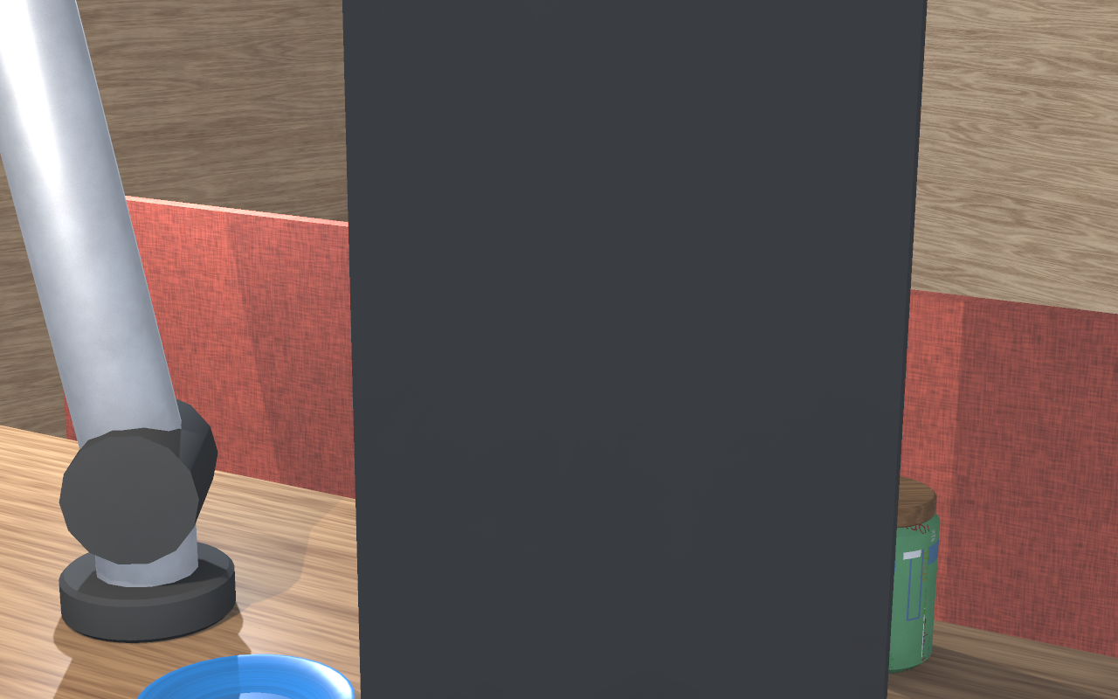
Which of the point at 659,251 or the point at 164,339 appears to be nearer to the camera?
the point at 659,251

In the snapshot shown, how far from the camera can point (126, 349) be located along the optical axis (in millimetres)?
1312

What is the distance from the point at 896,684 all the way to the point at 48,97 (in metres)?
0.736

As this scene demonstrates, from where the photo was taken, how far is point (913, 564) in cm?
127.0

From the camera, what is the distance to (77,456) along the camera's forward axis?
1309 millimetres

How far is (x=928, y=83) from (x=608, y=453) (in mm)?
3685

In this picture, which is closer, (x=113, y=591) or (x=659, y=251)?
(x=659, y=251)

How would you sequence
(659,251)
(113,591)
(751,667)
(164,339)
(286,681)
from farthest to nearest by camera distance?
(164,339) → (113,591) → (286,681) → (751,667) → (659,251)

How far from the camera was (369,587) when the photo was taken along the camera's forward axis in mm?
937

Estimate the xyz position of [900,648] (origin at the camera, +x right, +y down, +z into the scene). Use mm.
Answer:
(247, 216, 1285)

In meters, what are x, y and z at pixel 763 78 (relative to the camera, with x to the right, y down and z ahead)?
(0.099, -0.132, 0.864)

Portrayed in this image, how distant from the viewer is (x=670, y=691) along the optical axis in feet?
3.114

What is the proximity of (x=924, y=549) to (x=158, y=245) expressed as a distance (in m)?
1.014

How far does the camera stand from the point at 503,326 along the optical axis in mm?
899

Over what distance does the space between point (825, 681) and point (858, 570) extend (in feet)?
0.213

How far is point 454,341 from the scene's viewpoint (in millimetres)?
901

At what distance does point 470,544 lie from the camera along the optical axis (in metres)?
0.930

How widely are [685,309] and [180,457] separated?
0.555 meters

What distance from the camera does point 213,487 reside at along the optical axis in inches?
66.04

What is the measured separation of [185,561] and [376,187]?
22.93 inches

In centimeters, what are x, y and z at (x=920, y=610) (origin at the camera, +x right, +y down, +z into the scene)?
(26.1, 18.8, 128.5)

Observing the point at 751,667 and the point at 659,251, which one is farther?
the point at 751,667

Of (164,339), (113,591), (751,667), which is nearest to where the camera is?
(751,667)
